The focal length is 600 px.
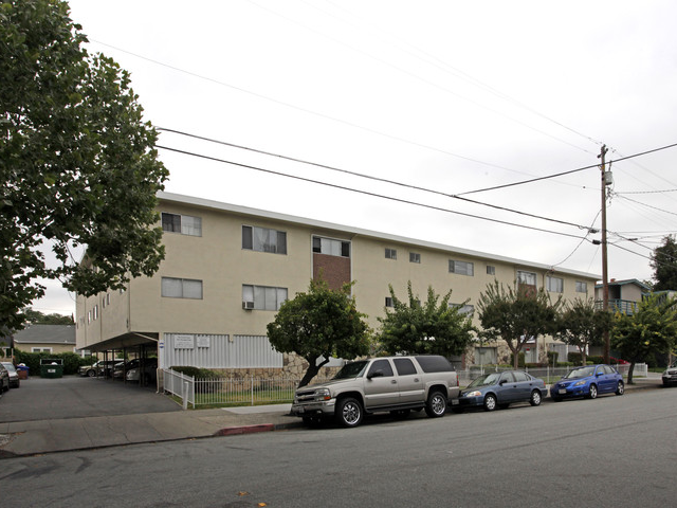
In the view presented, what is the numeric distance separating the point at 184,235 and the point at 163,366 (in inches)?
229

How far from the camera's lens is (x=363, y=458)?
942cm

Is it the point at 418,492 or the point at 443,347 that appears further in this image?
the point at 443,347

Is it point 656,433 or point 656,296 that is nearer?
point 656,433

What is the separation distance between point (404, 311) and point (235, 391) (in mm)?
7376

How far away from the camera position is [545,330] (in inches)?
1098

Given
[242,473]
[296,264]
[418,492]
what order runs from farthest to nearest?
1. [296,264]
2. [242,473]
3. [418,492]

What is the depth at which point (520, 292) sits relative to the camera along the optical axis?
28.5m

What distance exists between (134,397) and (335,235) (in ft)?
46.9

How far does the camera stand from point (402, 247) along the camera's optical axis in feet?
119

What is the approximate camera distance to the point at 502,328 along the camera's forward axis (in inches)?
1096

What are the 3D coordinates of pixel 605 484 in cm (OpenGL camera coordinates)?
(334, -288, -746)

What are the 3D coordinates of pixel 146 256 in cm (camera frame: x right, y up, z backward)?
(-461, -6, -1434)

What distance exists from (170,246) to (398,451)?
18527mm

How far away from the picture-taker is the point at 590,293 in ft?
169

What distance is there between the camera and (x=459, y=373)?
93.3ft

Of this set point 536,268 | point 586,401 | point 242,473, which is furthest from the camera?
point 536,268

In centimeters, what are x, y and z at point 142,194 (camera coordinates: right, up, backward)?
(-432, 132, -1315)

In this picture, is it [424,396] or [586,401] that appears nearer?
[424,396]

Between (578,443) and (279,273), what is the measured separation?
2067cm

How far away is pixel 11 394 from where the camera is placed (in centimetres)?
2556

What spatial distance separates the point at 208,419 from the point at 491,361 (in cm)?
2942

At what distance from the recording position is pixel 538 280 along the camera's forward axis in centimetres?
4604
